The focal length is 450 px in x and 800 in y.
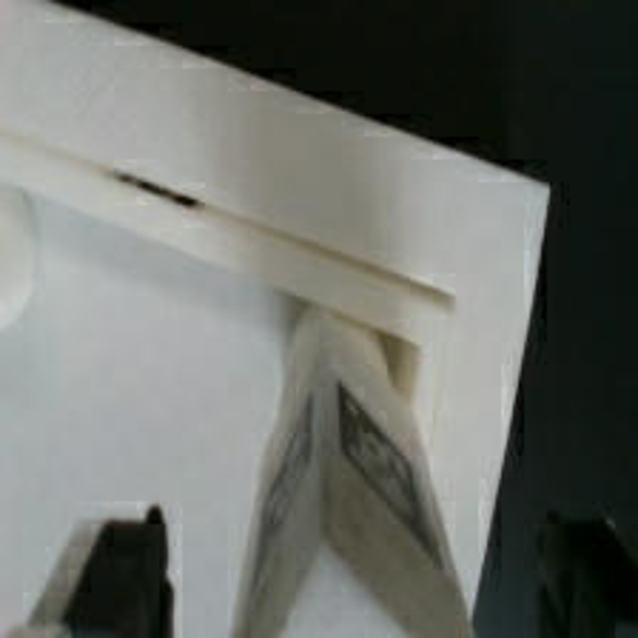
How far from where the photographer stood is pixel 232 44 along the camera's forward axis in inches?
5.29

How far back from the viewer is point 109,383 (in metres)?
0.148

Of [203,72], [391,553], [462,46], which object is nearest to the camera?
[391,553]

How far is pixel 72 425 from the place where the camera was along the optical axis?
0.492ft

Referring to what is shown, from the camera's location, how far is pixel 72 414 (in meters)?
0.149

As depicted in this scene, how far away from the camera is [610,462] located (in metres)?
0.154

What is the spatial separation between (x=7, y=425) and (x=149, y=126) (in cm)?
8.7

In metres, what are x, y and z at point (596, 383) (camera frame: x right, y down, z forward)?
(0.091, 0.013, 0.150)

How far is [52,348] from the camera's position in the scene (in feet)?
0.480

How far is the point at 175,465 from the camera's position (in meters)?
0.151

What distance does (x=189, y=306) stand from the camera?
0.144 m

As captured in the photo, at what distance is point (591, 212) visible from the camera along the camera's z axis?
14.2 cm

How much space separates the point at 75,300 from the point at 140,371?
2.4 centimetres

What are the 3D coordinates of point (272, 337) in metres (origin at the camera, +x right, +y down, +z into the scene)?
(-0.017, 0.004, 0.145)

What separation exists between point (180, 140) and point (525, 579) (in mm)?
142

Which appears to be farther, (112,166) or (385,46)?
(385,46)

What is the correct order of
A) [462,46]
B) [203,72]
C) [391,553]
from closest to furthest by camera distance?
[391,553]
[203,72]
[462,46]

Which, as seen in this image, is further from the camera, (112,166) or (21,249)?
(21,249)

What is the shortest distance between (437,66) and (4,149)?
11.8 cm

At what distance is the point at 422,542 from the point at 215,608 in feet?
0.342

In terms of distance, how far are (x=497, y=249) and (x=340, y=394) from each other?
0.168 ft

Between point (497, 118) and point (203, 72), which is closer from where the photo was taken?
point (203, 72)

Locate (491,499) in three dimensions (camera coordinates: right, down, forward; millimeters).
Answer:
(46, 29, 125)
